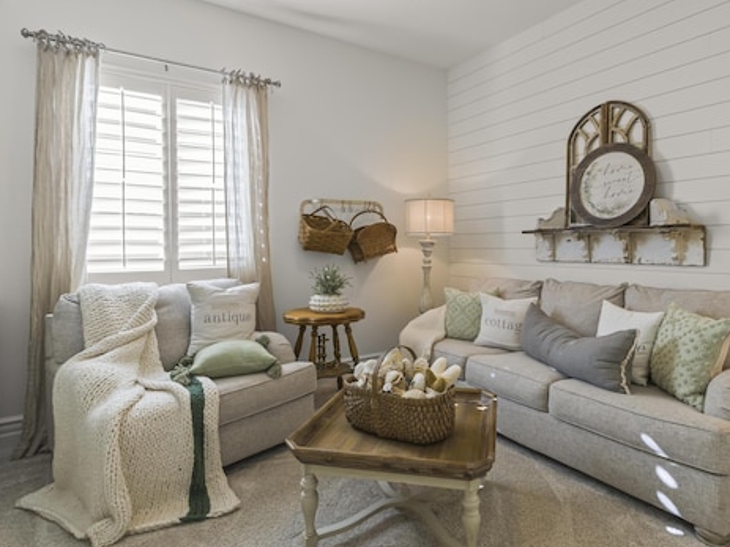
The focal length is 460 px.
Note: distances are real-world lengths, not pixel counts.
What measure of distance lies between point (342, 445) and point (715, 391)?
5.28ft

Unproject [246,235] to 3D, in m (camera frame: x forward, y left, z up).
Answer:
(3.49, 0.86, 0.29)

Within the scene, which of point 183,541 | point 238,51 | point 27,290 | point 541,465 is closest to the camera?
point 183,541

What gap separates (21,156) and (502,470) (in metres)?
3.32

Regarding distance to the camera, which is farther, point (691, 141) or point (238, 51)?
point (238, 51)

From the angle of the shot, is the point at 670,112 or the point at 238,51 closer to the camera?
the point at 670,112

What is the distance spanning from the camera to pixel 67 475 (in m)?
2.32

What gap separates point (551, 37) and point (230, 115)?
2.56m

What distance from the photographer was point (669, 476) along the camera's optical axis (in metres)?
1.89

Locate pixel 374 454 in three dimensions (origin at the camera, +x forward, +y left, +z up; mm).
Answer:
(1692, -43, -651)

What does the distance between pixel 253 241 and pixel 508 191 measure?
7.16 feet

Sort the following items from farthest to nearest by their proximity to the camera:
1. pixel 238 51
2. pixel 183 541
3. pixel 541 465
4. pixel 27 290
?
pixel 238 51 > pixel 27 290 > pixel 541 465 > pixel 183 541

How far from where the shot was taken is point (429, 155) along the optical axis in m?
4.44

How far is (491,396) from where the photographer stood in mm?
2209

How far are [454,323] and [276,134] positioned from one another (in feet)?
6.72

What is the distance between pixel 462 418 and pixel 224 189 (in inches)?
94.5

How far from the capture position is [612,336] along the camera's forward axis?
223 cm

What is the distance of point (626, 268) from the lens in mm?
2990

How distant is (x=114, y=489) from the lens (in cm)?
205

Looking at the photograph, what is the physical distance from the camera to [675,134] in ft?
8.77

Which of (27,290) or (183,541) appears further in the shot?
(27,290)

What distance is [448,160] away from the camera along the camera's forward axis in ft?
14.9

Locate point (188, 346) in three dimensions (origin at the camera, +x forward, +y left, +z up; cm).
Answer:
(293, 106, -43)
